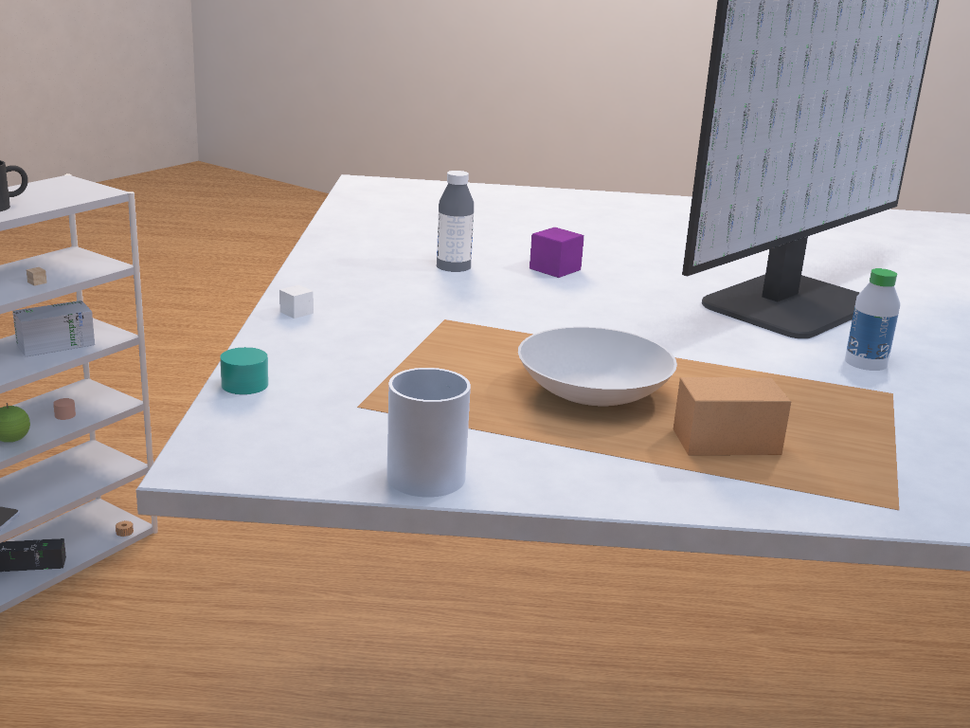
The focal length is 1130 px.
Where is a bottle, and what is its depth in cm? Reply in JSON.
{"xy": [873, 322], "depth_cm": 134.9}
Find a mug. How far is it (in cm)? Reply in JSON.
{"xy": [427, 431], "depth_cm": 101.0}
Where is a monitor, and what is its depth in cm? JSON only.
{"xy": [800, 144], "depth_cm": 144.2}
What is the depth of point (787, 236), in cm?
149.6
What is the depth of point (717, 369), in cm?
134.9
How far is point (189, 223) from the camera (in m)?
4.381
